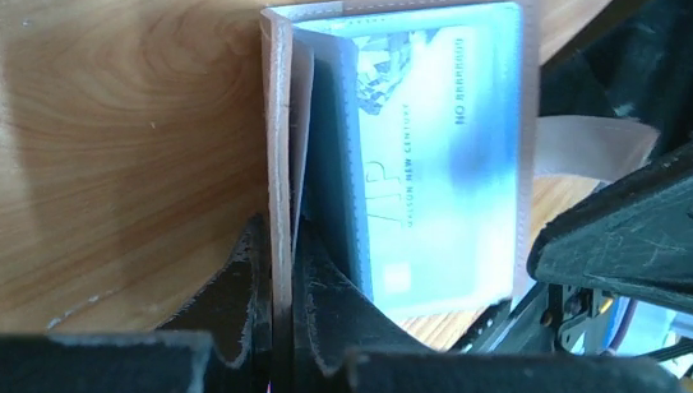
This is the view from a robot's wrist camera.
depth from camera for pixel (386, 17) 14.8 cm
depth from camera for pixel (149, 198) 13.0 cm
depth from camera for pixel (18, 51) 10.1 cm
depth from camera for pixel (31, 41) 10.2 cm
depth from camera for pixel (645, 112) 18.9 cm
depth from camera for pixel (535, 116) 17.0 cm
